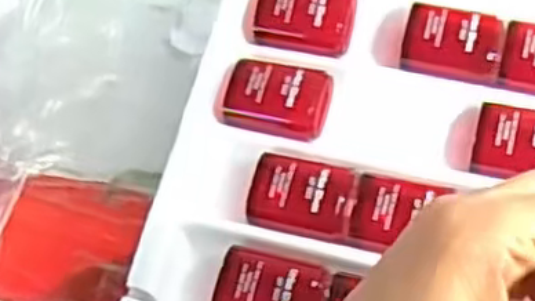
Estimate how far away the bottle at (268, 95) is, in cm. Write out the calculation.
Endpoints: (223, 85), (328, 109)
Physical size ~ 4.6 cm
Apparent size = sqrt((328 - 223)**2 + (109 - 85)**2) = 108 px
Focal length ~ 850 px
Distance from the camera = focal length * physical size / apparent size = 850 * 4.6 / 108 = 36.2 cm
